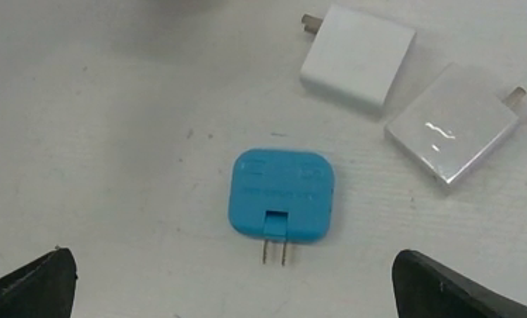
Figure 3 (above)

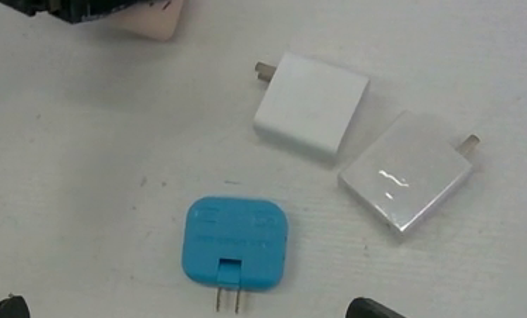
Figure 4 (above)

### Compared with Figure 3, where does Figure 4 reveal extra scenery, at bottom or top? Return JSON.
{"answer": "top"}

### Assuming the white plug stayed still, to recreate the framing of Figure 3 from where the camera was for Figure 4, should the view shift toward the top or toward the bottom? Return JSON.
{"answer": "toward the bottom"}

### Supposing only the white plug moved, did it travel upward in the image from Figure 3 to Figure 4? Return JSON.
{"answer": "no"}

